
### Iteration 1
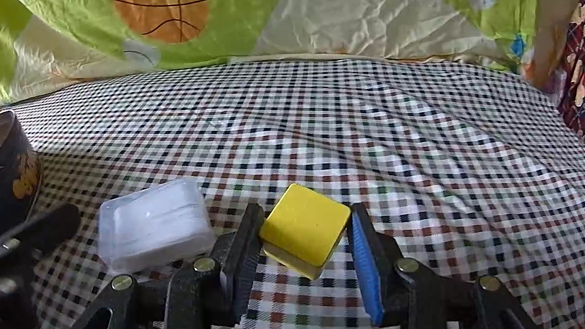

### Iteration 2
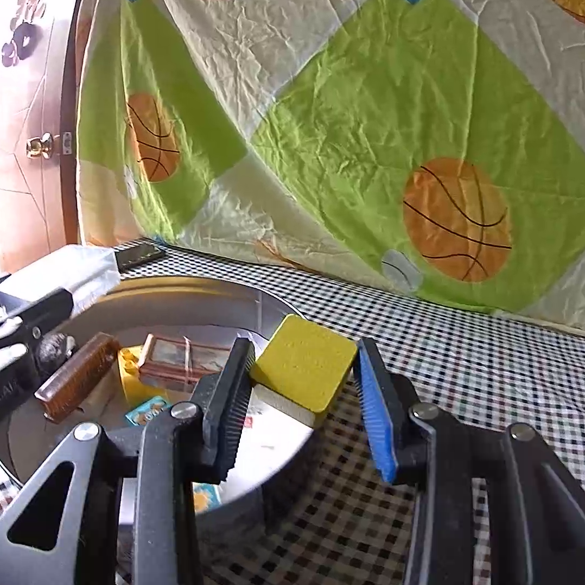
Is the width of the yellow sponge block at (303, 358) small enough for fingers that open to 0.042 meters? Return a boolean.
true
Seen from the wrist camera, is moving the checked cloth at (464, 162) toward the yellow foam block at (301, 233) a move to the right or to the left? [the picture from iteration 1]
left
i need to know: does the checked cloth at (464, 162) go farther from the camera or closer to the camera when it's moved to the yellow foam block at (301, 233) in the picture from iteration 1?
closer
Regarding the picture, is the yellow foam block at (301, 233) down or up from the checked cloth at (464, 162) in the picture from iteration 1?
down
